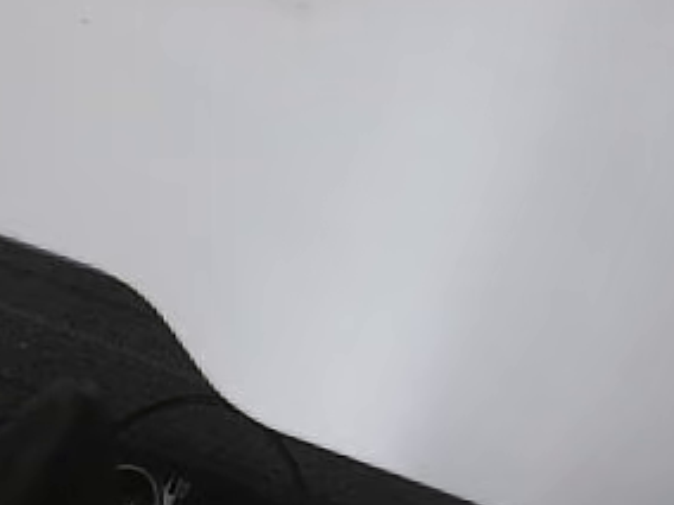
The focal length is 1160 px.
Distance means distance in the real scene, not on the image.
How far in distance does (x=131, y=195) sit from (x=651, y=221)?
0.379 ft

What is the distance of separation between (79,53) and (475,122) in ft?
0.307

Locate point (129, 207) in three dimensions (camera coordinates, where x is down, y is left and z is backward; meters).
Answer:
(-0.010, 0.046, -0.266)

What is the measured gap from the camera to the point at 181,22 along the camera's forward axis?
0.272 metres

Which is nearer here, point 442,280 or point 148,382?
point 442,280

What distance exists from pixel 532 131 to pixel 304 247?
56mm

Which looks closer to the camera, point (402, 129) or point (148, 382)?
point (402, 129)

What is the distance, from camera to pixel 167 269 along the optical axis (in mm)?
262

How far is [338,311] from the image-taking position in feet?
0.832

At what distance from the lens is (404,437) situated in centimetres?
24.6

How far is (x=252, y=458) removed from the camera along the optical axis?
881 mm

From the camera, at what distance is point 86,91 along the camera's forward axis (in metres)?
0.272

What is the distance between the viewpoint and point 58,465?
0.347 feet

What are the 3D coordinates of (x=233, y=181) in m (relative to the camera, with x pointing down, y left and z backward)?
(-0.016, 0.023, -0.263)

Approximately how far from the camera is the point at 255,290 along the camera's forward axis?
25.7 cm

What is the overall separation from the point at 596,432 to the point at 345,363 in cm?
5.5

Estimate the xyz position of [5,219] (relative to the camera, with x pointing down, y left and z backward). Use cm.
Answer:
(-0.8, 7.4, -27.0)

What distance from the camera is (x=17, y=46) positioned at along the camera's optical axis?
0.277m

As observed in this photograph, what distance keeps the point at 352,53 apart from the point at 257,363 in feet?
0.240
